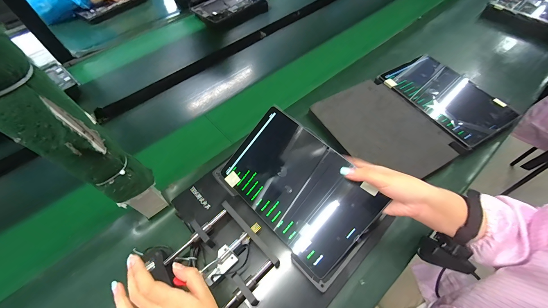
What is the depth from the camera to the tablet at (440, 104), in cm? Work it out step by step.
Edge pixels: (375, 80), (518, 115)
Actual size across the view ≈ 34.2 cm
Size in pixels = √((518 - 375)² + (115 - 80)²) = 147 px
Focal length ≈ 230 px
Depth = focal length × actual size / size in pixels = 230 × 34.2 / 147 = 53.5 cm
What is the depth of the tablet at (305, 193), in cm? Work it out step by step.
Edge pixels: (246, 137), (357, 241)
Actual size across the view ≈ 25.9 cm
Size in pixels = √((357 - 246)² + (241 - 137)²) = 152 px
Depth = focal length × actual size / size in pixels = 230 × 25.9 / 152 = 39.2 cm
